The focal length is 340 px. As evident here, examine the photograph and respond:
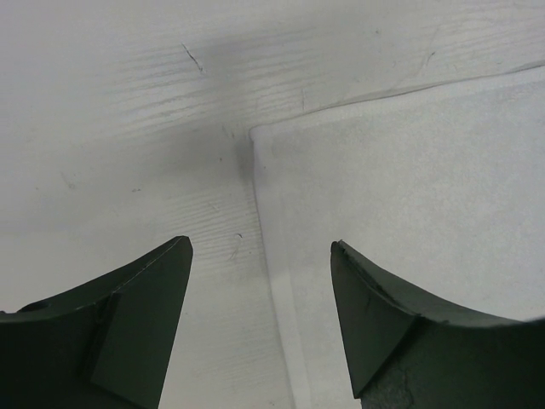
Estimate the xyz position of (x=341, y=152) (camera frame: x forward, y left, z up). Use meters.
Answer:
(0.224, -0.048, 0.037)

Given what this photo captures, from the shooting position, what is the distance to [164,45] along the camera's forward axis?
19.1 centimetres

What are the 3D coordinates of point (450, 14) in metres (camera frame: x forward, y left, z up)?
(0.205, -0.112, 0.120)

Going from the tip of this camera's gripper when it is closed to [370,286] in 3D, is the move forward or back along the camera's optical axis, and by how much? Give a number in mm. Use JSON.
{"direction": "back", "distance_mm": 58}

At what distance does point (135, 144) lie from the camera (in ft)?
0.68

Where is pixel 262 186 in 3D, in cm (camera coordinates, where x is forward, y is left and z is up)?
(22.4, 0.5, 1.5)

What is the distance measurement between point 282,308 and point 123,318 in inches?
7.31

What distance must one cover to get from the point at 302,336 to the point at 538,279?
209mm

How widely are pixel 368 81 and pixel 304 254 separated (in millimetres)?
125

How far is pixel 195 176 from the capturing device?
0.712ft

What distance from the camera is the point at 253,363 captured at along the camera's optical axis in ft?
0.89

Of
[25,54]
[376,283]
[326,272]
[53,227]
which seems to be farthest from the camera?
[326,272]

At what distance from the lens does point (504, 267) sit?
0.27 metres

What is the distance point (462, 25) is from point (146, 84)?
0.653 ft

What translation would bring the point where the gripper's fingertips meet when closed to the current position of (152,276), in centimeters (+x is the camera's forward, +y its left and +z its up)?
(-4.5, 3.2, -0.4)

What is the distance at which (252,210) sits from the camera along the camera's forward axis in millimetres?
229

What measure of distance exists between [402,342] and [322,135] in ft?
0.55

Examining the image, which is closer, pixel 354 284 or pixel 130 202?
pixel 354 284

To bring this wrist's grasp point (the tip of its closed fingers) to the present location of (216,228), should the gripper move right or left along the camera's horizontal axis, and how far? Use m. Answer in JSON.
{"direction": "left", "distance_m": 0.032}

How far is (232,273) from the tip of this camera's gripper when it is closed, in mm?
100

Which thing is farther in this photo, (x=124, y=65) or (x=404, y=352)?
(x=124, y=65)

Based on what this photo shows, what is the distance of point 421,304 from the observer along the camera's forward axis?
0.08m

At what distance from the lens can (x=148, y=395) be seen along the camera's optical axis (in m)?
0.10

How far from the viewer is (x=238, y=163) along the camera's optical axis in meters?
0.22

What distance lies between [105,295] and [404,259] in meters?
0.23

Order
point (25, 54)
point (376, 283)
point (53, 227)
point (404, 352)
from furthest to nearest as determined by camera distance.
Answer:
point (53, 227) → point (25, 54) → point (376, 283) → point (404, 352)
